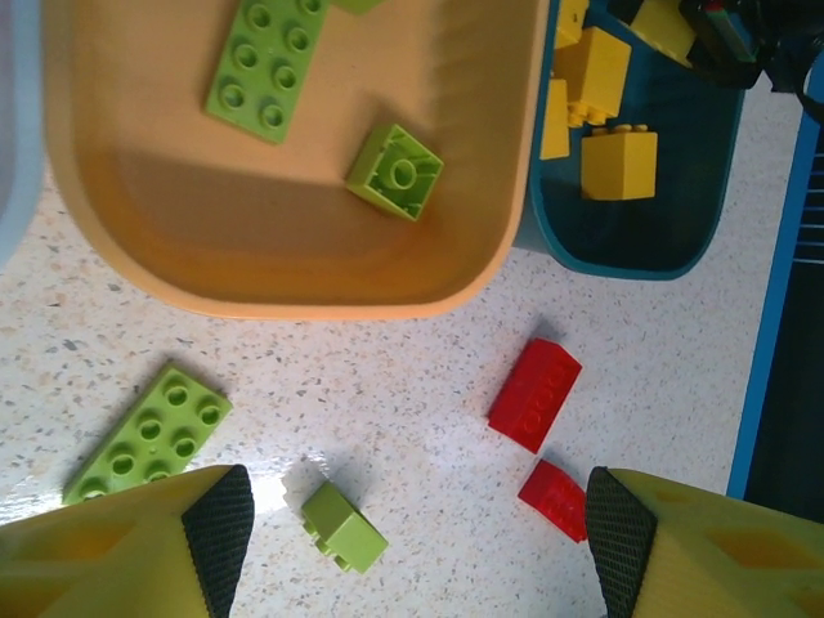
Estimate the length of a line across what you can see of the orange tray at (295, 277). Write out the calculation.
Real size ~ 16.3 cm
Edges: (50, 160), (528, 160)
Size in the image = 528 - 50 = 478 px
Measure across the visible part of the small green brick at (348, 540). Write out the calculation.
Real size ~ 4.3 cm
Edges: (309, 499), (371, 564)
Size in the image = sqrt((371 - 309)**2 + (564 - 499)**2) = 90 px
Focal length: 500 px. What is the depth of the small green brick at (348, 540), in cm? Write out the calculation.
Depth = focal length * real size / size in the image = 500 * 4.3 / 90 = 23.9 cm
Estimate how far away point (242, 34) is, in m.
0.190
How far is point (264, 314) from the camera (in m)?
0.159
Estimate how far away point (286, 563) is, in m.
0.254
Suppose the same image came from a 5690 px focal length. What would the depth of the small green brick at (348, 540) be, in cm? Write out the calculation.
Depth = focal length * real size / size in the image = 5690 * 4.3 / 90 = 271.9 cm
